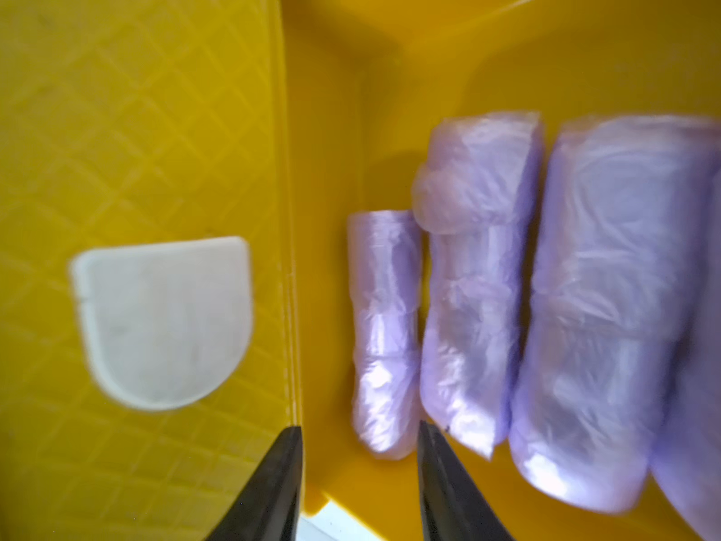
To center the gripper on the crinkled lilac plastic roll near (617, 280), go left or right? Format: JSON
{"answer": "right"}
